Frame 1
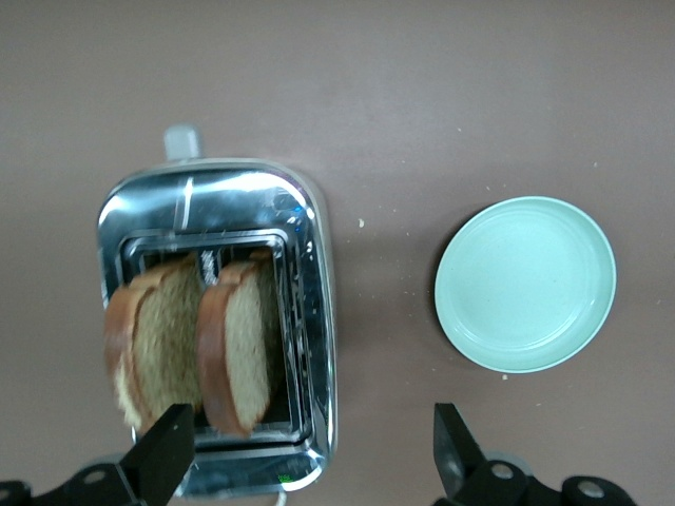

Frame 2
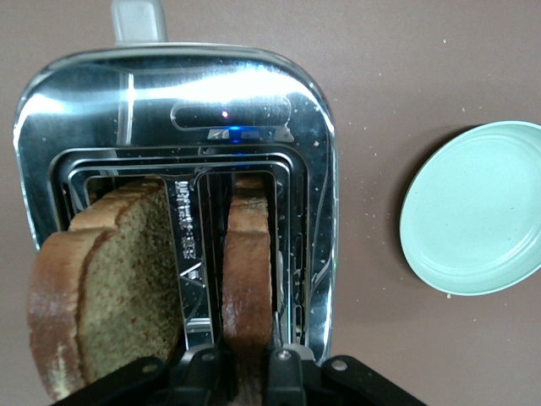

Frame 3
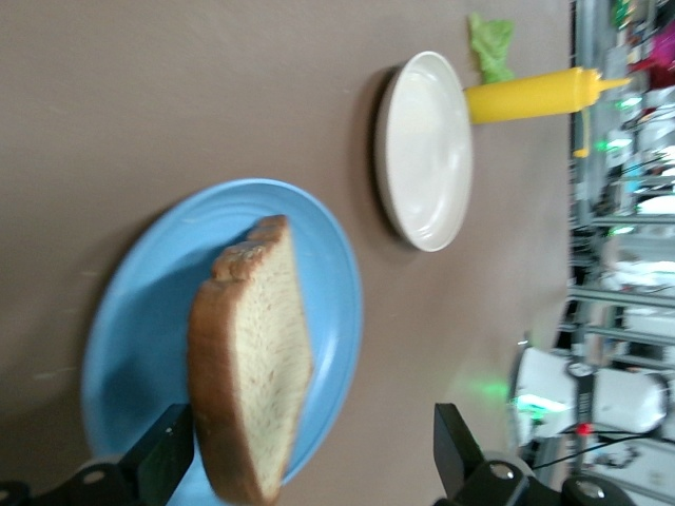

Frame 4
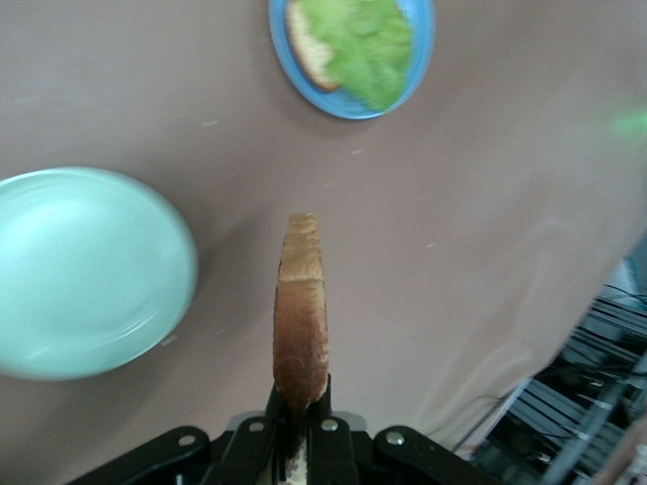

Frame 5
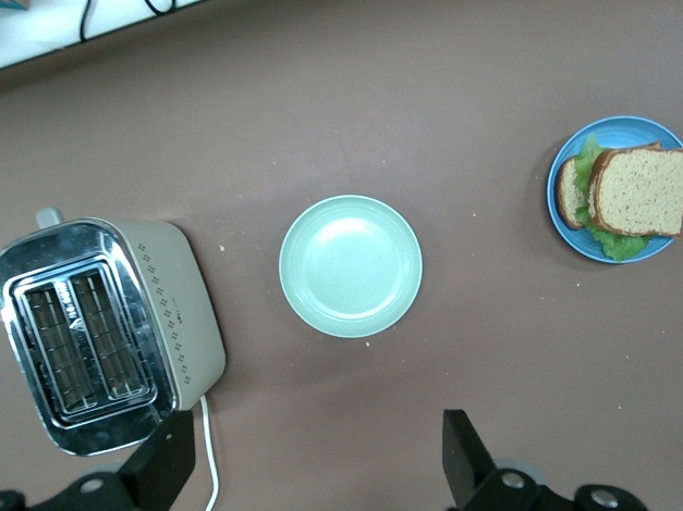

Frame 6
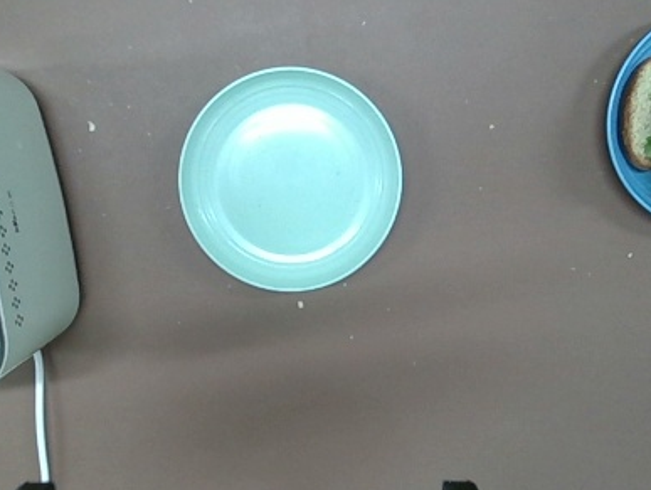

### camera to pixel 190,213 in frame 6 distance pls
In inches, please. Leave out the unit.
22.9

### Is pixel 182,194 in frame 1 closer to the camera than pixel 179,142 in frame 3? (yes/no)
no

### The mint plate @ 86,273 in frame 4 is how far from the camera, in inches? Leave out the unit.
15.1

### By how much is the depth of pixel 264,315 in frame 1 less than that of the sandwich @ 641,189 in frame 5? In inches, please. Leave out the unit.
9.2

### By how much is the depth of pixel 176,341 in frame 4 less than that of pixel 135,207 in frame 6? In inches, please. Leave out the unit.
6.1

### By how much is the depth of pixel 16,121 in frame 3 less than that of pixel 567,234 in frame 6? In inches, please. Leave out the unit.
17.8

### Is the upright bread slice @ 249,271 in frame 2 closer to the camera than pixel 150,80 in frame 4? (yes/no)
yes

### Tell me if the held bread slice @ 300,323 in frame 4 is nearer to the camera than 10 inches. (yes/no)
yes

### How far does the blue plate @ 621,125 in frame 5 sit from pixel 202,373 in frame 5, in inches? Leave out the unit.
25.6

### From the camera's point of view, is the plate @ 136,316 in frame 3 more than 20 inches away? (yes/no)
no

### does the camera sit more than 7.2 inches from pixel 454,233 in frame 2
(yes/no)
yes

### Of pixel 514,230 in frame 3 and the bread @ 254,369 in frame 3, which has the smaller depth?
bread @ 254,369 in frame 3

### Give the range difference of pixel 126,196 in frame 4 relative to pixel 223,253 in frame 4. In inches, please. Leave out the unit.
-2.7

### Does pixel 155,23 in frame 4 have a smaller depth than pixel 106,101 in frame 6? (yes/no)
yes

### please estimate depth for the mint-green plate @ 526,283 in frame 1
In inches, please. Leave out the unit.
18.1

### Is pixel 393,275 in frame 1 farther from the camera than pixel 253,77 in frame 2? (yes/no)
yes

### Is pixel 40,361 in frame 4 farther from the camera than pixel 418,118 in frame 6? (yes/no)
no

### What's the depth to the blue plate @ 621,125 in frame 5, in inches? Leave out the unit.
22.6

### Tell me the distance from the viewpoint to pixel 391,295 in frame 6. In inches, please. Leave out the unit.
24.5

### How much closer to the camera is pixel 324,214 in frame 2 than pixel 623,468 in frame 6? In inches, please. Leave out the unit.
19.4

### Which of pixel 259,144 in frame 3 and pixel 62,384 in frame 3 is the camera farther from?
pixel 259,144 in frame 3

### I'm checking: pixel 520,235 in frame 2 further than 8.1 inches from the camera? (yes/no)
yes

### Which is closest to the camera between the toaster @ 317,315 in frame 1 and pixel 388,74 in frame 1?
toaster @ 317,315 in frame 1

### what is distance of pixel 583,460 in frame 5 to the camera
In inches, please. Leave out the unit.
24.0

